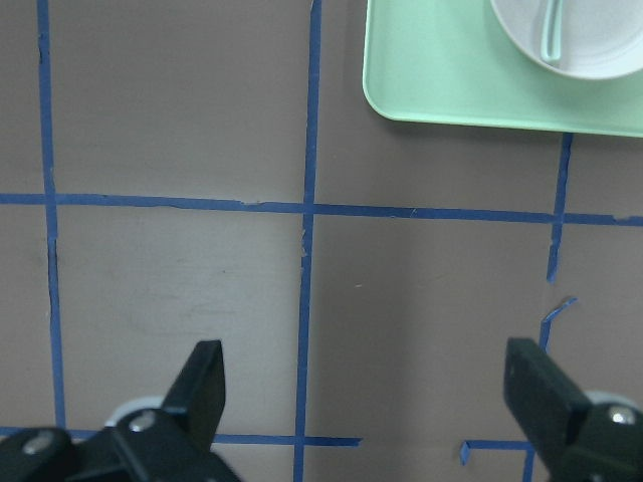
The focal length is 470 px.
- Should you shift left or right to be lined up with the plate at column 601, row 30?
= right
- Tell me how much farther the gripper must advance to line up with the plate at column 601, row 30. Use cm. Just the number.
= 31.2
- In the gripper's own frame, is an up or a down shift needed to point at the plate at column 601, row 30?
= up
